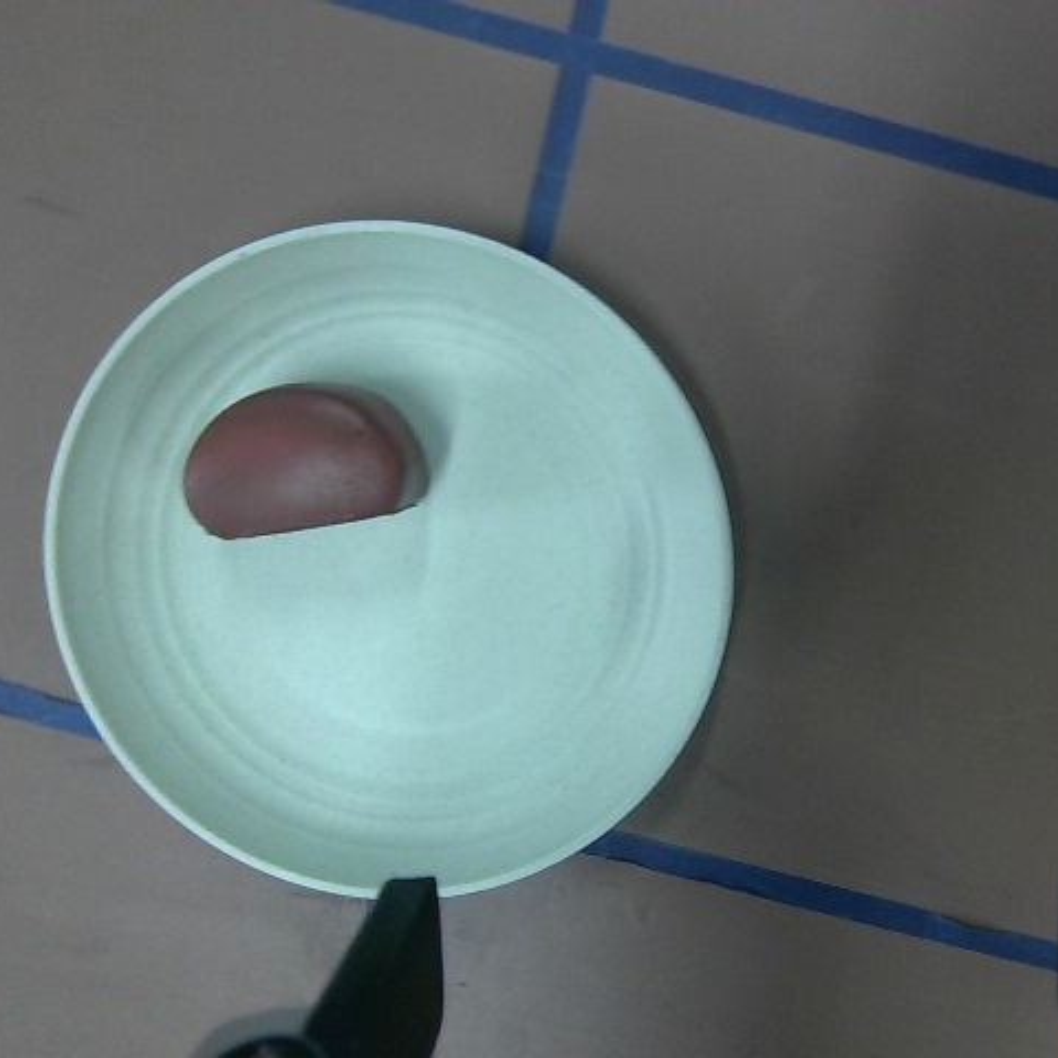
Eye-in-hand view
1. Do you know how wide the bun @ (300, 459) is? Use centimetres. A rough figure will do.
Probably around 4 centimetres.
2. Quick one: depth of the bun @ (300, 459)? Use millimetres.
It's about 278 millimetres away.
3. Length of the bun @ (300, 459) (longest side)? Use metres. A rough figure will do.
Around 0.06 metres, longest side.
